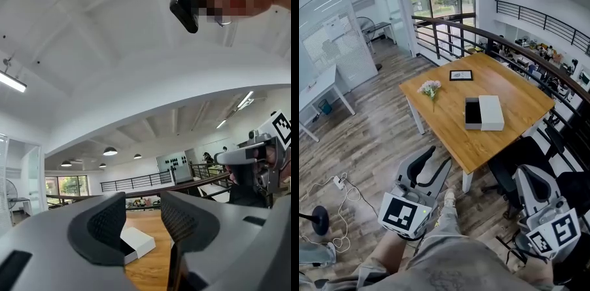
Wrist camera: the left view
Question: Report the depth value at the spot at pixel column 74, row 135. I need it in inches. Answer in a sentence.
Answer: The distance between the lens and the spot at pixel column 74, row 135 is 70.4 in.

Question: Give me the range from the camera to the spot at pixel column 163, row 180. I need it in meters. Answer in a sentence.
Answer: Seen from the camera, the spot at pixel column 163, row 180 lies at a depth of 6.590 m.

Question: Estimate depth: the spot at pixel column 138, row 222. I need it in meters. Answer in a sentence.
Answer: Along the camera's viewing axis, the spot at pixel column 138, row 222 is 0.838 m out.

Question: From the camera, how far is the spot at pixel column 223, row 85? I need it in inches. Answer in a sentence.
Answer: The spot at pixel column 223, row 85 sits 46.6 in from the camera.

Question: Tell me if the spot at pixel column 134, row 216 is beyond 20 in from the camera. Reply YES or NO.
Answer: YES

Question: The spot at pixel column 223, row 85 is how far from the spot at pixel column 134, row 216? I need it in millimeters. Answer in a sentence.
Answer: The actual distance between the spot at pixel column 134, row 216 and the spot at pixel column 223, row 85 is close to 2253 mm.

